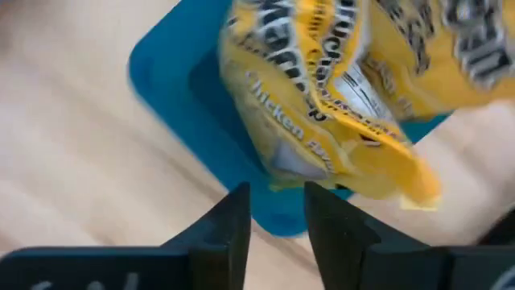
Q: Drag the blue tray at (174, 76) horizontally toward the nearest side edge of the frame. Which of its sides is at the back, right or left?
A: right
Q: If this photo were rotated 360 degrees, which side would the blue tray at (174, 76) be on, right or left?
A: left
